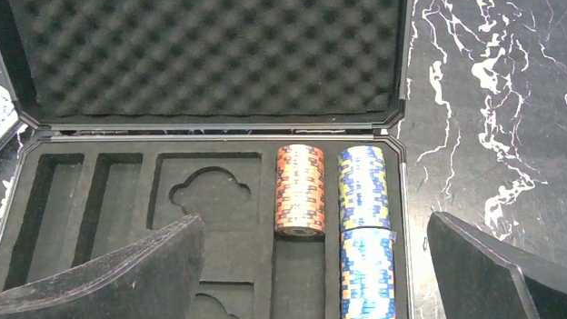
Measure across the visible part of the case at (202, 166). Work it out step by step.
True size ≈ 32.9 cm
Opposite edges: (19, 166), (403, 166)
Size in the image = 403 - 19 = 384 px
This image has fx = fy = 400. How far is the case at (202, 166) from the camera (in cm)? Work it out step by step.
Depth = focal length * true size / size in the image = 400 * 32.9 / 384 = 34.3 cm
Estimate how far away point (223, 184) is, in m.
0.347
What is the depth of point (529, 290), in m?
0.079
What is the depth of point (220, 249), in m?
0.305
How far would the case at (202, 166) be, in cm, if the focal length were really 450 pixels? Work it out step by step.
Depth = focal length * true size / size in the image = 450 * 32.9 / 384 = 38.6 cm
